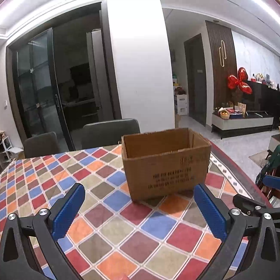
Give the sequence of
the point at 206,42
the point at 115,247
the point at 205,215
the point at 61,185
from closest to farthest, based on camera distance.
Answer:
the point at 205,215, the point at 115,247, the point at 61,185, the point at 206,42

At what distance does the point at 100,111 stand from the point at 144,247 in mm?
1605

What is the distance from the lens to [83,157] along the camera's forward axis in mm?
630

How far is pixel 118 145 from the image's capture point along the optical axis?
2.302ft

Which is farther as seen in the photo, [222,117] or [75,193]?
[222,117]

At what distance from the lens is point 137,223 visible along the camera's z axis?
0.29 metres

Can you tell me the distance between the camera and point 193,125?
284.6 cm

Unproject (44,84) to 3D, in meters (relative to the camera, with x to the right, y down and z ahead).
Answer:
(-1.180, -0.707, 1.230)

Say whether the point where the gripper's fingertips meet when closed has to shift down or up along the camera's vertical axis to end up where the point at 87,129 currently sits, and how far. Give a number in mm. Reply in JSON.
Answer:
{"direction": "up", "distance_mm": 111}

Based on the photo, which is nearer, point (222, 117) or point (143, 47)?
point (143, 47)

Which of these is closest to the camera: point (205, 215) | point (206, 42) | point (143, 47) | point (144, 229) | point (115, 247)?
point (205, 215)

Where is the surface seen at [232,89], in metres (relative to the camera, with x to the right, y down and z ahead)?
(1.809, -1.021, 2.012)

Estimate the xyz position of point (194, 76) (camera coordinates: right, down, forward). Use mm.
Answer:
(1355, -1618, 2858)

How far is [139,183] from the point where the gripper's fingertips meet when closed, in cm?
20.6

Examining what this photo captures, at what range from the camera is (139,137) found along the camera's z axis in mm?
427

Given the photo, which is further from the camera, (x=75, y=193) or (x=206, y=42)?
(x=206, y=42)

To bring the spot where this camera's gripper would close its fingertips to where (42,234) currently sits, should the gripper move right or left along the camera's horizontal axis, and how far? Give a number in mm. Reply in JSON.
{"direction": "left", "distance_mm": 53}

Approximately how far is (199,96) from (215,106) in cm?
78.0

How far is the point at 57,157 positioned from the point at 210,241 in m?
0.81

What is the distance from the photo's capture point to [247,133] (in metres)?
2.08

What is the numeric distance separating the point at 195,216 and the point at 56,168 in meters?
0.63

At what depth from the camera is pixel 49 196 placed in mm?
385

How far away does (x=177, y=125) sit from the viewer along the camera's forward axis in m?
1.95

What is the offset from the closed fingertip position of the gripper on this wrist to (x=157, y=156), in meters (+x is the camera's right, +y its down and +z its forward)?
(0.040, -0.004, 0.166)

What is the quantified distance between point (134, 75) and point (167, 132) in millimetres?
1045

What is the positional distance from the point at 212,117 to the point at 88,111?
219.2 centimetres

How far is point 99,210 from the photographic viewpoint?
334mm
